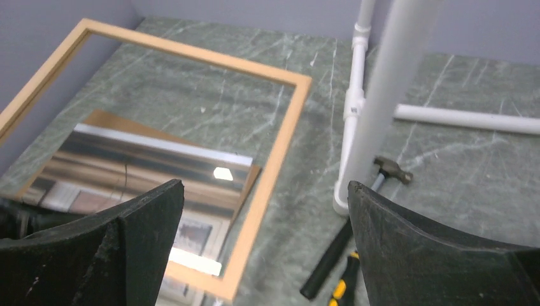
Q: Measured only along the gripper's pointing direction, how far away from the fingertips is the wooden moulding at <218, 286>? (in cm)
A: Approx. 1.1 cm
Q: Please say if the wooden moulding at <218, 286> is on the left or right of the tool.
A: Left
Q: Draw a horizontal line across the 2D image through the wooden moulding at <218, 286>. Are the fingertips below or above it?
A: Above
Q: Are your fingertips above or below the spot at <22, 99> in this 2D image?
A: Below
